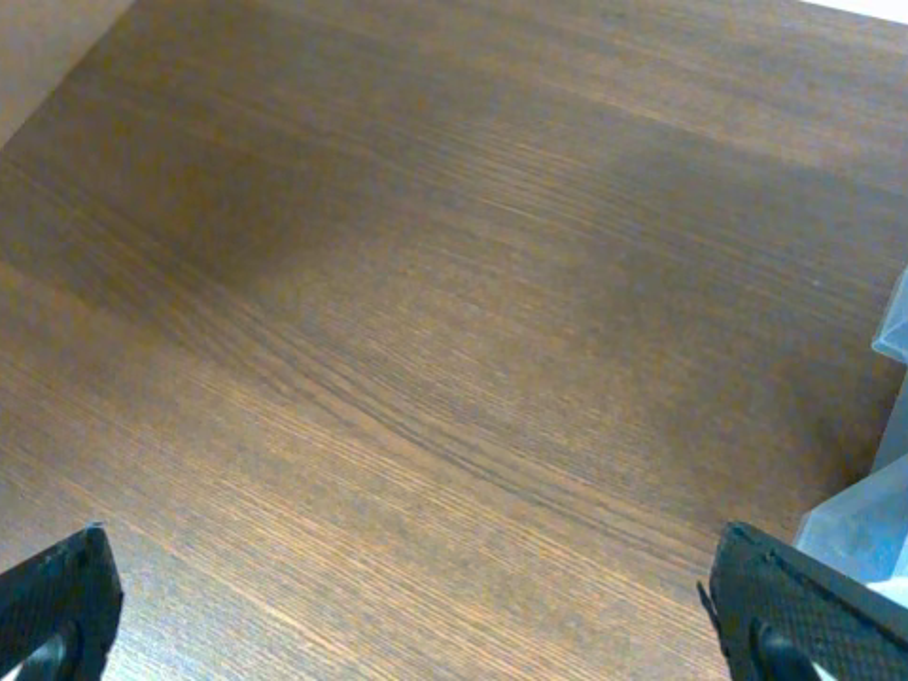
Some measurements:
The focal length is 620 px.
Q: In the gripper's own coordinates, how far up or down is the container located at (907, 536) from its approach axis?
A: Down by 6.1 cm.
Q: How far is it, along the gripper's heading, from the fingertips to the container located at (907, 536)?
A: 6.8 cm.
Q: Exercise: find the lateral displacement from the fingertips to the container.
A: Right by 14.7 cm.
